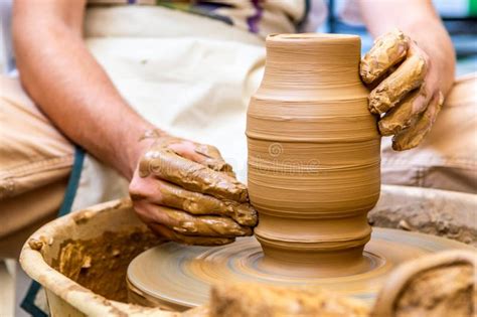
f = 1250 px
- Which object lies further away from the lens, the spot at pixel (31, 22) or the clay vase @ (313, 157)?
- The spot at pixel (31, 22).
- Which object lies further away from the lens, the spot at pixel (8, 192) or the spot at pixel (403, 41)?
- The spot at pixel (8, 192).
- From this vantage point, how far off is the pottery wheel @ (245, 265)?
- 1070 mm.
